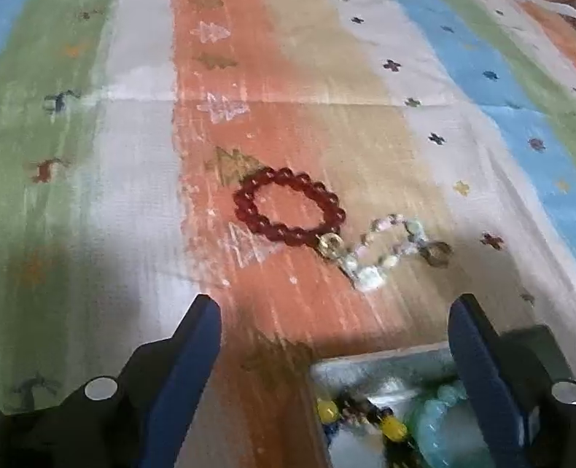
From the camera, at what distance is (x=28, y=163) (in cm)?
28.8

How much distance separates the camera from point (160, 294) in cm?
25.4

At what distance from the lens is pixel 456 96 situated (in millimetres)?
444

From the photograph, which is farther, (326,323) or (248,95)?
(248,95)

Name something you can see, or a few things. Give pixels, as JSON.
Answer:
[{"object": "metal tin", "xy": [329, 456]}, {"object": "small ring", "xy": [388, 251]}, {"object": "red bead bracelet", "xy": [288, 201]}]

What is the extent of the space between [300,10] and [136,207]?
13.73 inches

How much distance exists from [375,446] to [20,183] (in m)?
0.283

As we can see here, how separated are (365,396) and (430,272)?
0.362ft

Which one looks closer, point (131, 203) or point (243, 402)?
point (243, 402)

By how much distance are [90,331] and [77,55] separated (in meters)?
0.276

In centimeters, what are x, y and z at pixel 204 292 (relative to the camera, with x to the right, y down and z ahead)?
(-4.9, 3.5, 26.1)

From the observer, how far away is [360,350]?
258mm

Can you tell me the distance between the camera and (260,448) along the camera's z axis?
8.39 inches

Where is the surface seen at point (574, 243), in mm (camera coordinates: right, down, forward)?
(256, 14, 345)

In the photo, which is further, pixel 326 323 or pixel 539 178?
pixel 539 178

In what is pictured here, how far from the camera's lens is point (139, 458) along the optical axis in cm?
6.8

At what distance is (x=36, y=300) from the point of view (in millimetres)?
232

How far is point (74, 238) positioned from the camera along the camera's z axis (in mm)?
262
